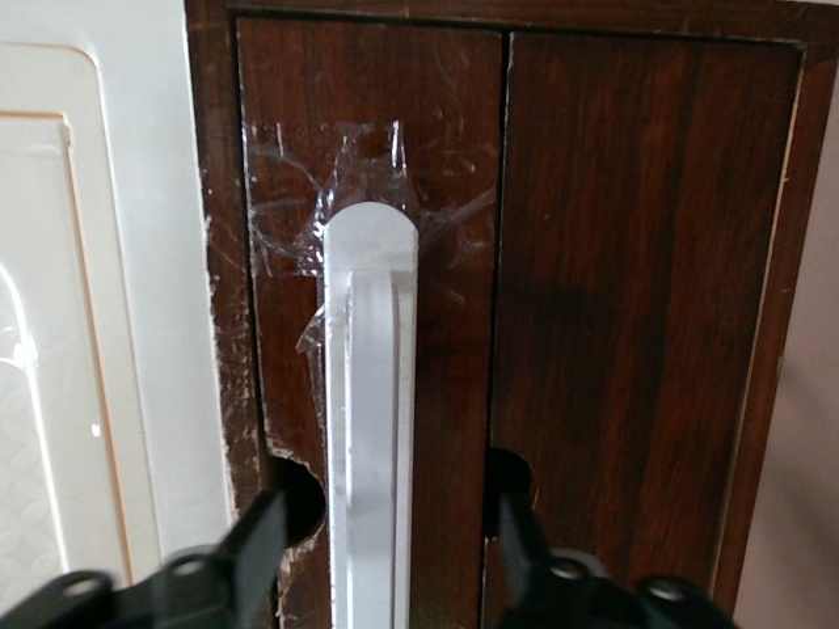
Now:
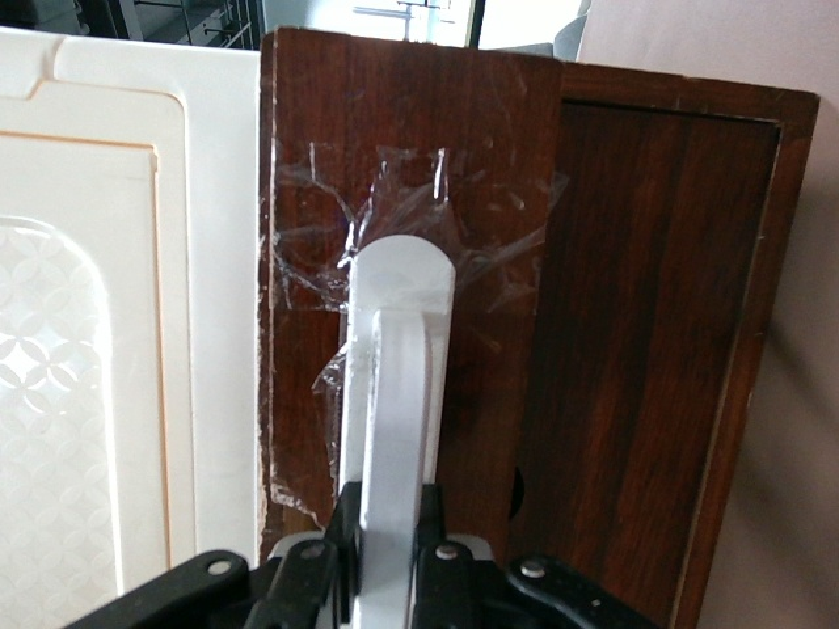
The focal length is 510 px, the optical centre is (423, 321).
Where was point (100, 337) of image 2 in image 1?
[22, 352]
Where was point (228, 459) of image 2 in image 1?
[193, 481]
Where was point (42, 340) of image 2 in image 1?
out of view
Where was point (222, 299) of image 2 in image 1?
[166, 295]
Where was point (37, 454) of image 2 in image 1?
out of view
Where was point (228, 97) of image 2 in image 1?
[150, 49]
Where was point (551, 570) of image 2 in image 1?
on the gripper
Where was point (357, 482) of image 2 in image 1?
moved
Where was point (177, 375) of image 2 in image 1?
[122, 389]
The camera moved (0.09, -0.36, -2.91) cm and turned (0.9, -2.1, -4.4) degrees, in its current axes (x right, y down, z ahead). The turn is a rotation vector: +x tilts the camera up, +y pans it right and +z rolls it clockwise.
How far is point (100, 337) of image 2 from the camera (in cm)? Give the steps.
In image 1: (22, 352)
Lens distortion: small
Corrected for the turn = (22, 352) rotated by (-0.9, 2.1, 4.4) degrees = (50, 330)
Parallax in x = 50 − 100 = -50 px
Pixels from centre = 50 − 423 = -373 px
Depth = (focal length × move right − pixels from centre × move ahead) ÷ parallax = (510 × 0.09 − (-373) × (-2.91)) ÷ (-50) = (45.9 − 1085.43) ÷ (-50) = -1039.53 ÷ (-50) = 20.8 cm
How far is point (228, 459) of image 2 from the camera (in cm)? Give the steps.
In image 1: (193, 481)
Lens distortion: small
Corrected for the turn = (193, 481) rotated by (-0.9, 2.1, 4.4) degrees = (202, 470)
Parallax in x = 202 − 228 = -26 px
Pixels from centre = 202 − 423 = -221 px
Depth = (focal length × move right − pixels from centre × move ahead) ÷ parallax = (510 × 0.09 − (-221) × (-2.91)) ÷ (-26) = (45.9 − 643.11) ÷ (-26) = -597.21 ÷ (-26) = 23.0 cm
